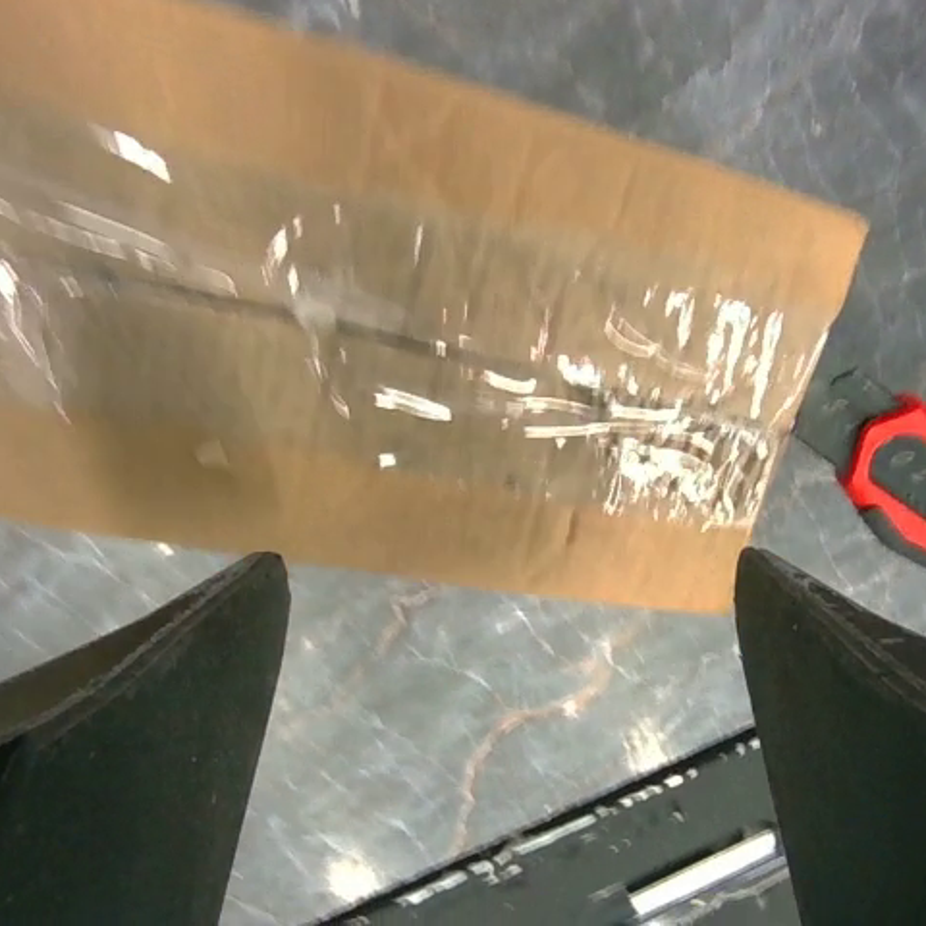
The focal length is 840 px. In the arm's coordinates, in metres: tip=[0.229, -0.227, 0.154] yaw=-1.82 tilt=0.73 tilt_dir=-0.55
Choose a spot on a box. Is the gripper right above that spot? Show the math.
Box: pixel (321, 313)
Spot straight below the gripper: (472, 527)
Error right in the picture ~ -0.030 m
Error up in the picture ~ 0.045 m
Picture right, in the arm's axes = (cos(yaw), sin(yaw)) = (cos(-1.82), sin(-1.82)) = (-0.247, -0.969)
Picture up, in the arm's axes = (-sin(yaw), cos(yaw)) = (0.969, -0.247)
Move = error right * picture right + error up * picture up = -0.030 * (-0.247, -0.969) + 0.045 * (0.969, -0.247) = (0.051, 0.018) m
New position = tip + move = (0.229, -0.227) + (0.051, 0.018) = (0.280, -0.209) m
Distance to move = sqrt(0.051**2 + 0.018**2) = 0.054 m
Lined up (within 0.02 m)? 0.054 >= 0.02, so no
